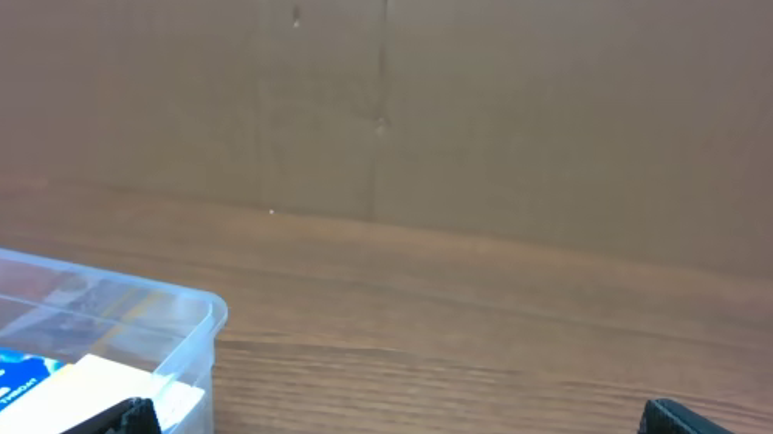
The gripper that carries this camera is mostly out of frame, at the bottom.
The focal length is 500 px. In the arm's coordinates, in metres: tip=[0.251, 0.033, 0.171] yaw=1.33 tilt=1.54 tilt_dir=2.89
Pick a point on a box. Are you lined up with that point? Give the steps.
Box: at (87, 320)
Going straight down, the gripper lands: below the picture
Offset right in the picture ≈ -0.178 m
Offset up in the picture ≈ 0.186 m
Picture right, in the arm's axes = (cos(yaw), sin(yaw)) = (cos(1.33), sin(1.33)) = (0.238, 0.971)
Picture up, in the arm's axes = (-sin(yaw), cos(yaw)) = (-0.971, 0.238)
Move = offset right × picture right + offset up × picture up = -0.178 × (0.238, 0.971) + 0.186 × (-0.971, 0.238) = (-0.223, -0.129) m
Target = tip + move = (0.251, 0.033) + (-0.223, -0.129) = (0.028, -0.096) m
Distance to move = √((-0.223)² + (-0.129)²) = 0.258 m
Lined up (within 0.02 m)? 0.258 ≥ 0.02, so no
